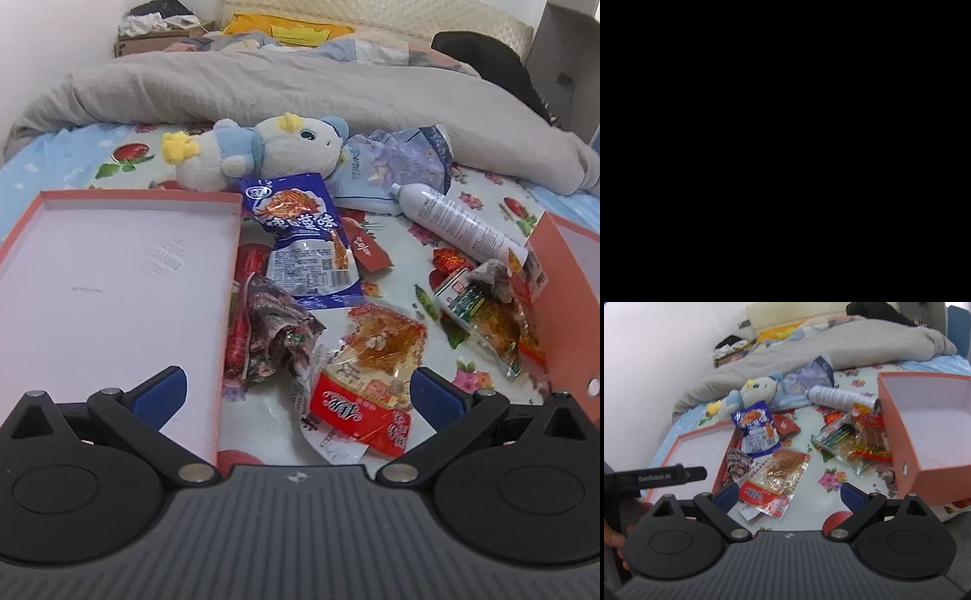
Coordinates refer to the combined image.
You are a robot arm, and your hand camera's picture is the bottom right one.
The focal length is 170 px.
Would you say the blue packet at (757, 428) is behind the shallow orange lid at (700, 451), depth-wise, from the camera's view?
no
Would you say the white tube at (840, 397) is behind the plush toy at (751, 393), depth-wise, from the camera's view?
no
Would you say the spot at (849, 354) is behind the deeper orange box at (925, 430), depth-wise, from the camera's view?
yes
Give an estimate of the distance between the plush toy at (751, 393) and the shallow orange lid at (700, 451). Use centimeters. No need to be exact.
Close to 26 centimeters.
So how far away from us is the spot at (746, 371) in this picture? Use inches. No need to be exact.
Somewhere near 29 inches.
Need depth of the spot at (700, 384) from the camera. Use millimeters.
770 millimeters.
